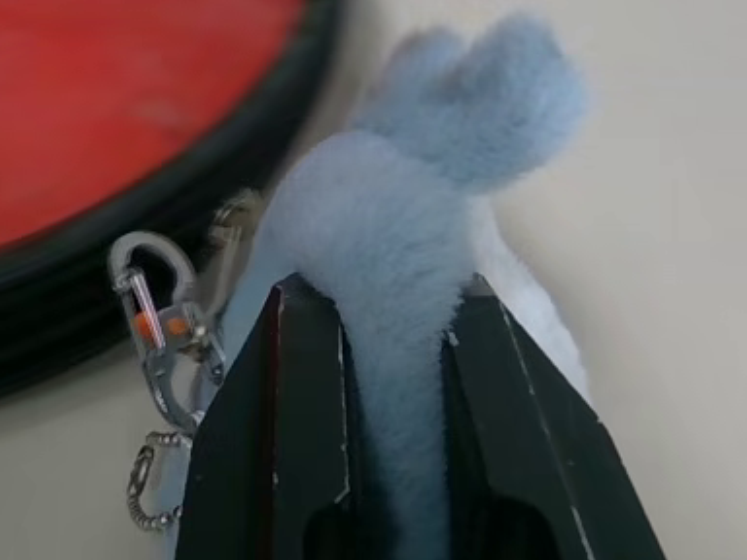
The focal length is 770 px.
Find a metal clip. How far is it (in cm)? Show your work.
Pixel: (176, 331)
Endpoints: (134, 343), (204, 319)
Apparent span = sqrt((204 - 134)**2 + (343 - 319)**2) = 74 px
Real span ~ 1.1 cm
Distance = focal length * real span / apparent span = 770 * 1.1 / 74 = 11.4 cm
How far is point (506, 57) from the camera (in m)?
0.080
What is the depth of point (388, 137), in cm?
8.9
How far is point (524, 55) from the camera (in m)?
0.079
